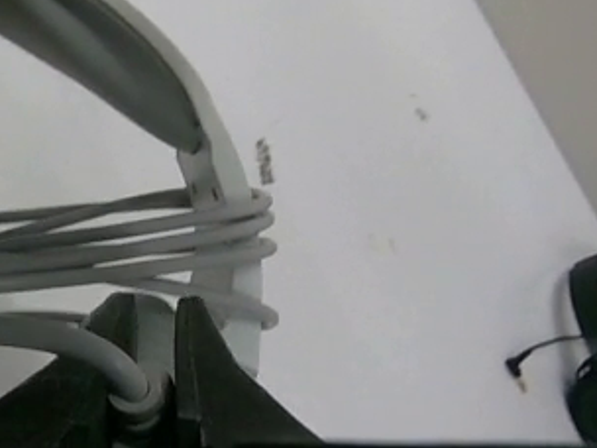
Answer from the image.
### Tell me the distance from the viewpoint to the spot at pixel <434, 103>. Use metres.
0.628

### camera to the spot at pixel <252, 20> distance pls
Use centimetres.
52.8

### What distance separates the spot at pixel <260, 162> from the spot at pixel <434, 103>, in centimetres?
19.2

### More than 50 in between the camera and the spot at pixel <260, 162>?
no

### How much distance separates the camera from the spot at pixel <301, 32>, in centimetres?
55.5

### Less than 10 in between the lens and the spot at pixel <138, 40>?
yes

